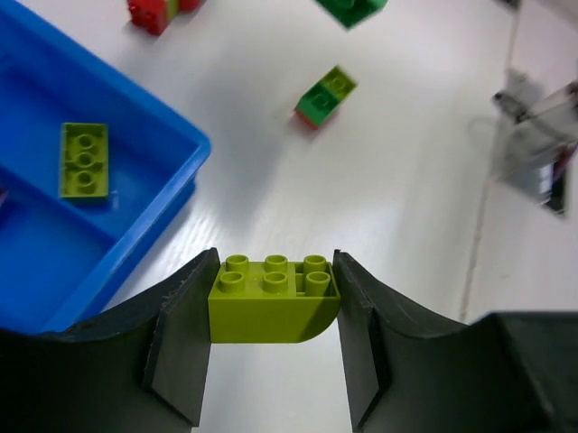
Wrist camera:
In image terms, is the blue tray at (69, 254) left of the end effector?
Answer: yes
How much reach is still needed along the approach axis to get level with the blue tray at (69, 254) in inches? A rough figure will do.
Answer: 3 in
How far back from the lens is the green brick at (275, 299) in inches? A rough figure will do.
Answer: 5 in
